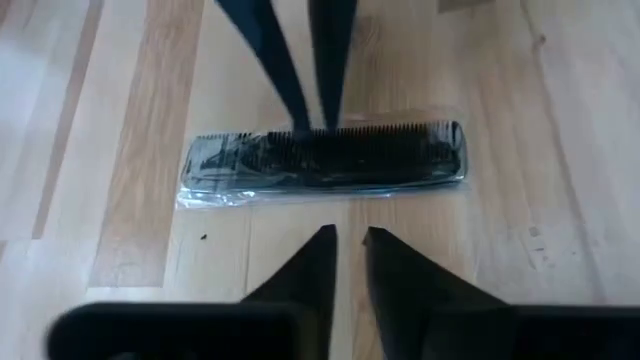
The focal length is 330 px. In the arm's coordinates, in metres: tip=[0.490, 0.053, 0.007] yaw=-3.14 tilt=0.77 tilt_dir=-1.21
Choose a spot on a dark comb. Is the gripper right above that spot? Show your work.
Dark comb: at (383, 158)
Where the gripper would land: (362, 244)
Gap right in the image: about 0.010 m
Gap up in the image: about 0.034 m
Image right, in the arm's axes = (cos(yaw), sin(yaw)) = (cos(-3.14), sin(-3.14)) = (-1.000, -0.002)
Image up, in the arm's axes = (-sin(yaw), cos(yaw)) = (0.002, -1.000)
Move = gap right * image right + gap up * image up = 0.010 * (-1.000, -0.002) + 0.034 * (0.002, -1.000) = (-0.010, -0.034) m
Goal = tip + move = (0.490, 0.053) + (-0.010, -0.034) = (0.480, 0.019) m
Length of the move = sqrt((-0.010)^2 + (-0.034)^2) = 0.035 m
Lined up (within 0.02 m)? 0.035 >= 0.02, so no
